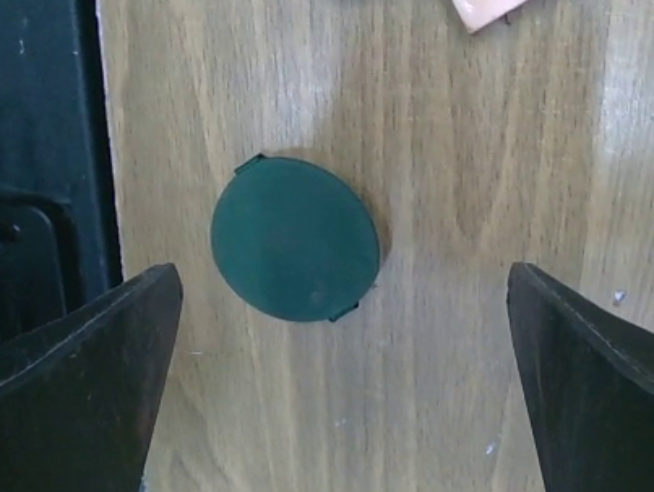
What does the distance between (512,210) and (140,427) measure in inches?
4.34

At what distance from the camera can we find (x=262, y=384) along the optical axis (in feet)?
0.714

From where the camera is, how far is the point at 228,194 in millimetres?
191

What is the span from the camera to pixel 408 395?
0.206m

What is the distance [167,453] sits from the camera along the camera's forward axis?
0.781 ft

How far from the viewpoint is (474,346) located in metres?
0.194

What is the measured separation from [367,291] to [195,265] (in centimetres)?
5.7

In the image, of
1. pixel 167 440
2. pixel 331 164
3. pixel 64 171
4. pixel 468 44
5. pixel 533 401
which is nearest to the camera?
pixel 533 401

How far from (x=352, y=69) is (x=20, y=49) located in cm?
10.5

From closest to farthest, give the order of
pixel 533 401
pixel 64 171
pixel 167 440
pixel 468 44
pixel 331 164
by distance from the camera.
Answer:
pixel 533 401
pixel 468 44
pixel 331 164
pixel 64 171
pixel 167 440

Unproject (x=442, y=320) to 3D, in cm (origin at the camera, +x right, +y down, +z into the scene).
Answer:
(3.5, 2.2, 19.4)

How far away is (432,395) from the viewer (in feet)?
0.669

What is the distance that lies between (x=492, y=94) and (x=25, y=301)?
16.7 centimetres

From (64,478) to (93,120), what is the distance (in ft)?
0.427

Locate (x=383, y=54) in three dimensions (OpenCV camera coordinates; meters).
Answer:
(0.016, -0.052, 0.170)

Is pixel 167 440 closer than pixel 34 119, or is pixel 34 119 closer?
pixel 34 119

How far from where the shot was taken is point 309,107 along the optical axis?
0.592ft

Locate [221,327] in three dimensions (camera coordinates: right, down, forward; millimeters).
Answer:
(-34, 26, 214)

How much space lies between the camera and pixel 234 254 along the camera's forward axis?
7.77 inches

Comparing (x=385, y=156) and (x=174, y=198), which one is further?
(x=174, y=198)

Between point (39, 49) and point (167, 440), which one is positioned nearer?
point (39, 49)

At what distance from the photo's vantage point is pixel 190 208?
20.1 cm

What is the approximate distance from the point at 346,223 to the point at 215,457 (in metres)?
0.105
